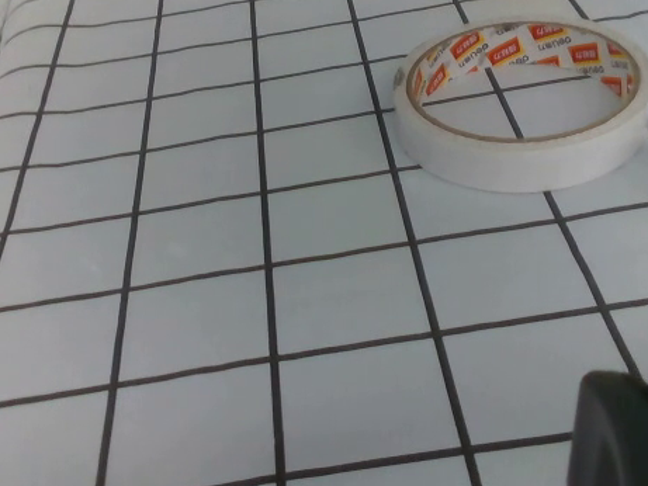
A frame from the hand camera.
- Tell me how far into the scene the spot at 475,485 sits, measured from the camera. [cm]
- 22.1 cm
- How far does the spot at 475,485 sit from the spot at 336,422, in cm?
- 4.2 cm
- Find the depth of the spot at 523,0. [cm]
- 40.8 cm
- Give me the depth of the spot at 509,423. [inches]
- 9.2 in
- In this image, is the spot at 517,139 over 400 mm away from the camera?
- nope
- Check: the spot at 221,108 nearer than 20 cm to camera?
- nope
